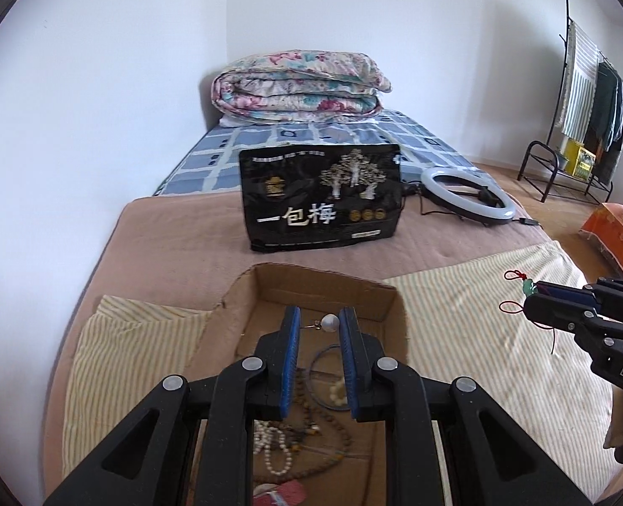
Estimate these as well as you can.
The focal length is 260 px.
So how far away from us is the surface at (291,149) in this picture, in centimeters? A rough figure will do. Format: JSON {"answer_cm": 32}
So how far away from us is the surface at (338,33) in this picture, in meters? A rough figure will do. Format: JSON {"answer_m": 1.06}
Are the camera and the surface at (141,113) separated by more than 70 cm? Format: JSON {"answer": false}
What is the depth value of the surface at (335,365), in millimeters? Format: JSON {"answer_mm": 249}
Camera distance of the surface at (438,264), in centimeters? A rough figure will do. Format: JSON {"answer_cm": 37}
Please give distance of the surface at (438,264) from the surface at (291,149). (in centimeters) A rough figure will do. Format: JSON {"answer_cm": 28}
